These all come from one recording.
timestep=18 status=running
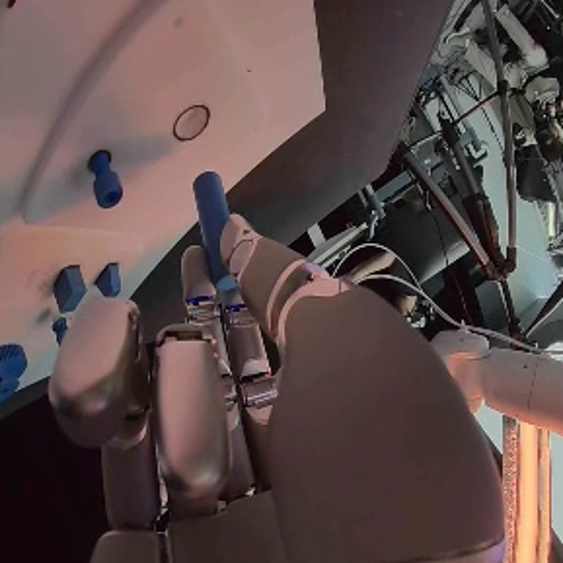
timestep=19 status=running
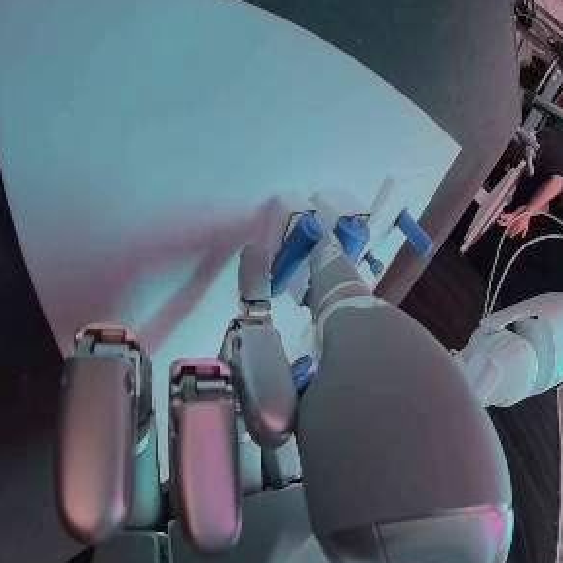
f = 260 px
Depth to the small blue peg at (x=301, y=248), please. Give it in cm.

13.1 centimeters

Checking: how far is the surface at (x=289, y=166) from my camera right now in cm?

12.8 centimeters

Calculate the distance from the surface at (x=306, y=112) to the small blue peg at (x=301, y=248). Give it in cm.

5.3 centimeters

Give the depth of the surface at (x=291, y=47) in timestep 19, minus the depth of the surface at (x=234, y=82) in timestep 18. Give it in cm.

-4.5 centimeters

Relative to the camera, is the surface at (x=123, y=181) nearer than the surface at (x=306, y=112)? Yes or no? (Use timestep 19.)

yes

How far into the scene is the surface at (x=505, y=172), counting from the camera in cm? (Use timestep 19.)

117.6 centimeters

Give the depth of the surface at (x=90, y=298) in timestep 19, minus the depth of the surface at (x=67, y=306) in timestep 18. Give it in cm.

-5.5 centimeters

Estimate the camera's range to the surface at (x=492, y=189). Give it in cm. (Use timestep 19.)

127.0 centimeters

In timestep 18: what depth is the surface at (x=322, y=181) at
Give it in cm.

39.8 centimeters

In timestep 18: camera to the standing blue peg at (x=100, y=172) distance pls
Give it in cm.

10.5 centimeters

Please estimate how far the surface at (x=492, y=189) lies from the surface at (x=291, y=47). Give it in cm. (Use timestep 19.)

178.3 centimeters

